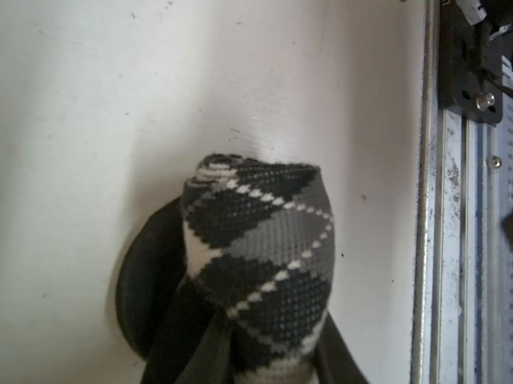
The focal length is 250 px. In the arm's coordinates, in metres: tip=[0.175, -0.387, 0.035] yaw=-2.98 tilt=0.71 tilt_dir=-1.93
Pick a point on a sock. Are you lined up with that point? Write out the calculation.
Sock: pixel (260, 248)
Spot straight below the gripper: (249, 284)
Gap right in the picture ≈ -0.015 m (measured in the arm's xy plane; from this camera angle, the point appears right of the landing spot)
Gap up in the picture ≈ 0.026 m
Picture right, in the arm's axes = (cos(yaw), sin(yaw)) = (cos(-2.98), sin(-2.98)) = (-0.987, -0.161)
Picture up, in the arm's axes = (-sin(yaw), cos(yaw)) = (0.161, -0.987)
Move = gap right * picture right + gap up * picture up = -0.015 * (-0.987, -0.161) + 0.026 * (0.161, -0.987) = (0.019, -0.023) m
Goal = tip + move = (0.175, -0.387) + (0.019, -0.023) = (0.194, -0.410) m
Length of the move = sqrt(0.019^2 + (-0.023)^2) = 0.030 m
Lined up (within 0.02 m)? 0.030 >= 0.02, so no
